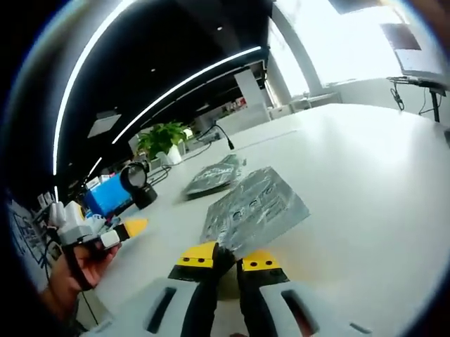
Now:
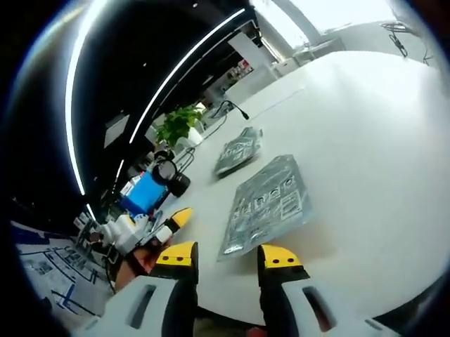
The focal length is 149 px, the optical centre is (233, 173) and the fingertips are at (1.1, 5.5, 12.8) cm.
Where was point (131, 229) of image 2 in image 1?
[77, 220]
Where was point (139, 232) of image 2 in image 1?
[86, 227]
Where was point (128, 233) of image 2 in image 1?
[73, 223]
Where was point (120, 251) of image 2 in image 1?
[61, 240]
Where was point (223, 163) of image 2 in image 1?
[196, 184]
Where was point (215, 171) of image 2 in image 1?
[186, 191]
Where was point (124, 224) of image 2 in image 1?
[72, 211]
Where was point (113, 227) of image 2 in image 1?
[60, 210]
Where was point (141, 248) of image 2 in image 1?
[82, 245]
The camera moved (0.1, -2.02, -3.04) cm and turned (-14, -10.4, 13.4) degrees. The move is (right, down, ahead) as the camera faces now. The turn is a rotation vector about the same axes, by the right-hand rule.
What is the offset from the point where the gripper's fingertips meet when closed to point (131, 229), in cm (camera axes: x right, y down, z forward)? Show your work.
Match in image 1: (77, 220)
Lens distortion: too large to triangulate
Estimated depth ~ 19.5 cm
Right of the camera ~ -17.1 cm
Down from the camera ~ 9.5 cm
From the fingertips = (right, down, depth) - fingertips = (-17.1, 9.5, 19.5) - (1.1, 5.5, 12.8) = (-18.2, 4.0, 6.7) cm
Between the fingers? no
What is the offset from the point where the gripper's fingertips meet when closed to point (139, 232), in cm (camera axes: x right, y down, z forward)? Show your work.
Match in image 1: (86, 227)
Lens distortion: too large to triangulate
Estimated depth ~ 20.8 cm
Right of the camera ~ -16.3 cm
Down from the camera ~ 10.3 cm
From the fingertips = (right, down, depth) - fingertips = (-16.3, 10.3, 20.8) - (1.1, 5.5, 12.8) = (-17.4, 4.8, 8.0) cm
Between the fingers? no
